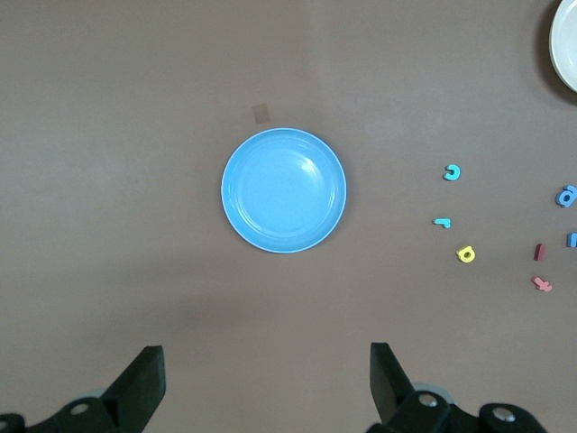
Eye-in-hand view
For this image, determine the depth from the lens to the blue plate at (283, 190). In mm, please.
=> about 570 mm
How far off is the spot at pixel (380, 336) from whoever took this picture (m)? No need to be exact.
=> about 0.61 m
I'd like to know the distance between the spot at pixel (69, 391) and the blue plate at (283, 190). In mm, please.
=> about 524 mm
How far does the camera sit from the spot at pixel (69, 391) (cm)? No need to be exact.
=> about 62 cm
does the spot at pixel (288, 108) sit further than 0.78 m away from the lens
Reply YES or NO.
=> NO
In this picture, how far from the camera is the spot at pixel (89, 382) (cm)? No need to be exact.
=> about 62 cm
